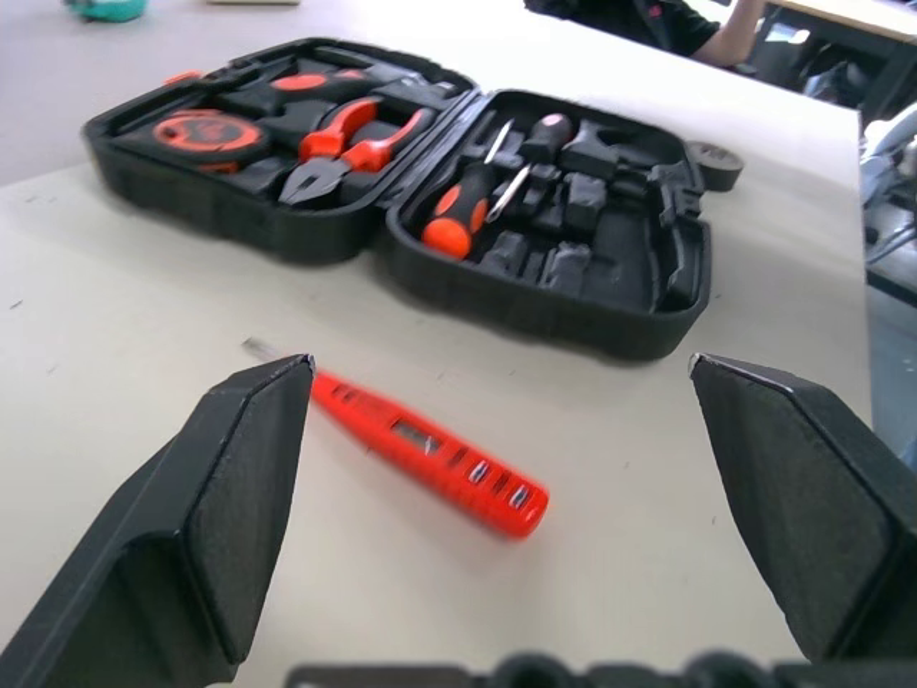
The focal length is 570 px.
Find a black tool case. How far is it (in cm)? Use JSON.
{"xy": [638, 275], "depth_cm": 27.8}
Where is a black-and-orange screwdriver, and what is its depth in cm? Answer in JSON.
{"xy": [460, 214], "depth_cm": 25.5}
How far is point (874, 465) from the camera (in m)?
0.064
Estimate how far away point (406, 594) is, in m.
0.148
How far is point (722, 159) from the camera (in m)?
0.412
